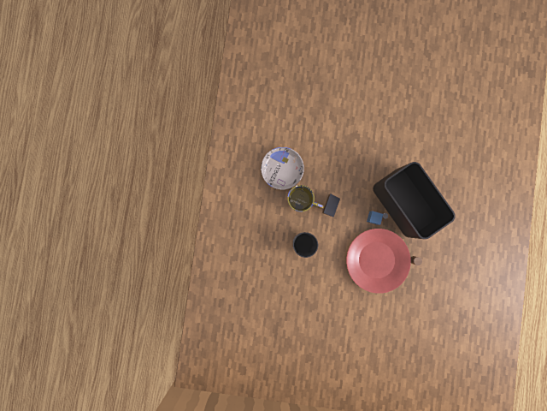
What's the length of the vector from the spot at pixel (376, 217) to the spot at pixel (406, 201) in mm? 123
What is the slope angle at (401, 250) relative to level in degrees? 27
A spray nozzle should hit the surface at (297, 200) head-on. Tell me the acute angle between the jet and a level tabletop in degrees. 90
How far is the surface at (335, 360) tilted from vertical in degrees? 90
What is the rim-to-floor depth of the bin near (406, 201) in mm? 116
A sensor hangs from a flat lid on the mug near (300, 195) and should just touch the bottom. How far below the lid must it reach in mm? 64
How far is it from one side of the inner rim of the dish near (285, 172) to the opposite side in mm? 133
